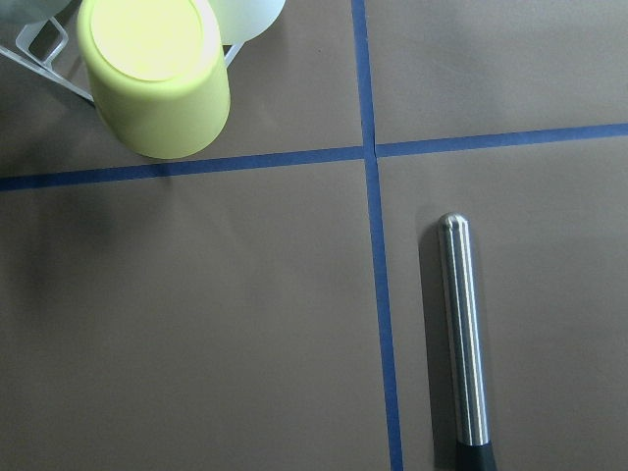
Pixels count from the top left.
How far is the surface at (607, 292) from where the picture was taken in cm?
~35.9 cm

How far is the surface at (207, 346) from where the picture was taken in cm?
~35.2 cm

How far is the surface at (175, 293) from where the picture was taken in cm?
~34.9 cm

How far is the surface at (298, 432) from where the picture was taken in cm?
~35.7 cm

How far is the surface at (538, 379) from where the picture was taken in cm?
~36.1 cm

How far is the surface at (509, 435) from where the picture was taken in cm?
~36.2 cm

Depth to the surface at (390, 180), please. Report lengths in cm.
~35.0 cm

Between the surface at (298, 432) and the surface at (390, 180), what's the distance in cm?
~20.9 cm

